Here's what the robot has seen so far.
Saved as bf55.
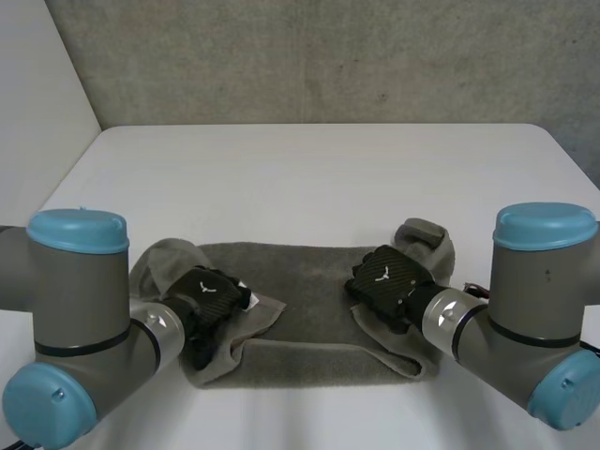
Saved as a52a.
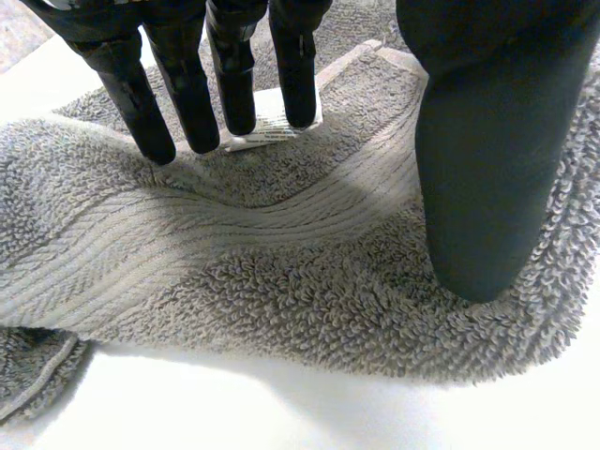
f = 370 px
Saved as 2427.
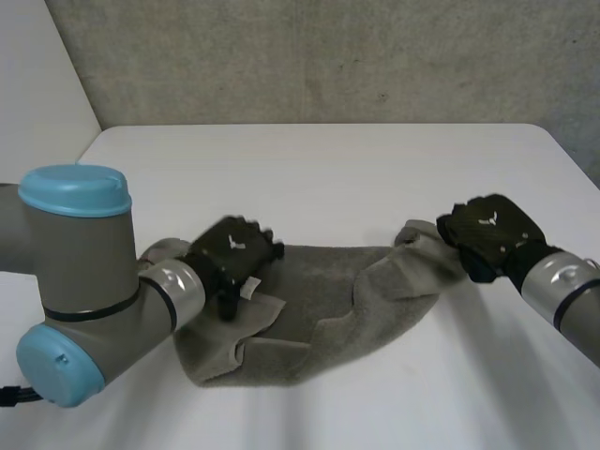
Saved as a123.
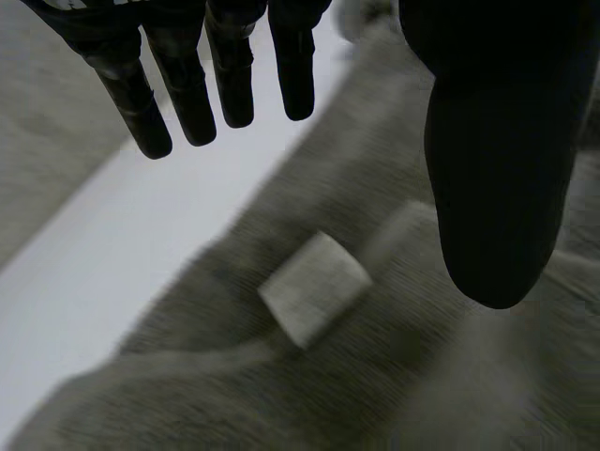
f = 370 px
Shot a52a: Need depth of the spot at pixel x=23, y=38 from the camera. 547 mm.
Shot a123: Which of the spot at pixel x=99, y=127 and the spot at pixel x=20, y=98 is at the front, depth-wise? The spot at pixel x=20, y=98.
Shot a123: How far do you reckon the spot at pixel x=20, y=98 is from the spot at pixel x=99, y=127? 110 mm.
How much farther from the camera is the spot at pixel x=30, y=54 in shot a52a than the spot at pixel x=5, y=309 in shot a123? 93 mm.
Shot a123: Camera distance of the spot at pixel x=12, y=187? 543 mm.
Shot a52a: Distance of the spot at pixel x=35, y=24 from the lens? 551 mm.
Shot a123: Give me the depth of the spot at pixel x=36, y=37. 548 mm.
